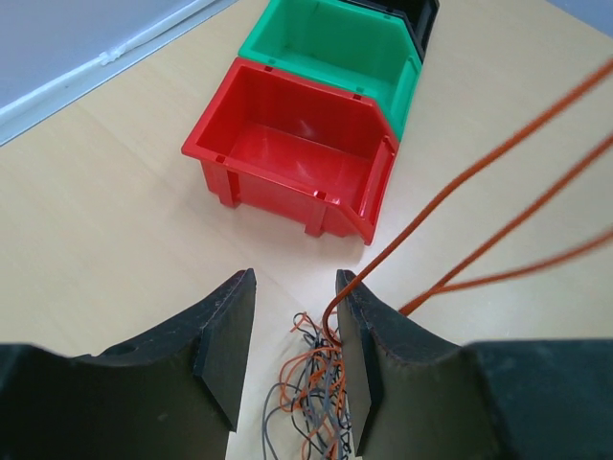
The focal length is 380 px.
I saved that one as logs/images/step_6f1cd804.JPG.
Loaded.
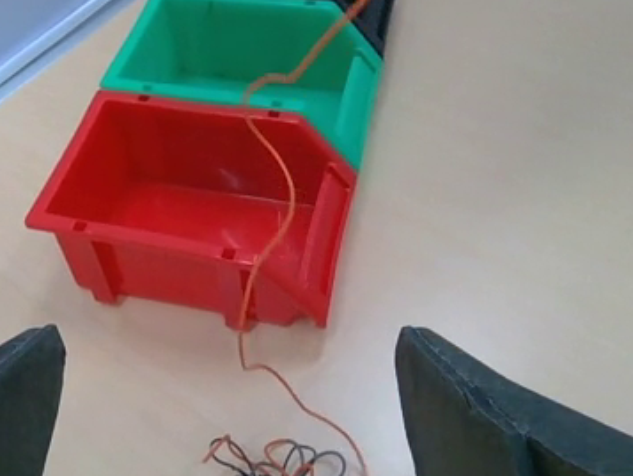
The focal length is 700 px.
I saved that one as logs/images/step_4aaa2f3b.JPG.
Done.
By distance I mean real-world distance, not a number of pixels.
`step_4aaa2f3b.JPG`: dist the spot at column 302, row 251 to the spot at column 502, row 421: 38.2 cm
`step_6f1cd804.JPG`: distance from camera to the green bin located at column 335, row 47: 44.2 cm
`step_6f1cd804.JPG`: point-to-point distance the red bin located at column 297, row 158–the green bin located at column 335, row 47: 15.1 cm
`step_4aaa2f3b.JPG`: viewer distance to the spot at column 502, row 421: 9.2 cm
